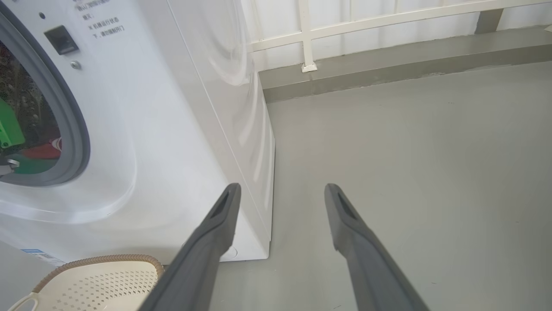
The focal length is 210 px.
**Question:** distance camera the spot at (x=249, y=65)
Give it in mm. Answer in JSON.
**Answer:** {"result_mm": 462}

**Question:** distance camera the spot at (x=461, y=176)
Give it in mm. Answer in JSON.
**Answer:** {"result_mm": 480}

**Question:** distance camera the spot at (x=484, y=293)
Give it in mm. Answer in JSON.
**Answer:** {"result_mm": 316}

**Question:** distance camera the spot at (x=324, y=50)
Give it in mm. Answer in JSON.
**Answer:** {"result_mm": 919}

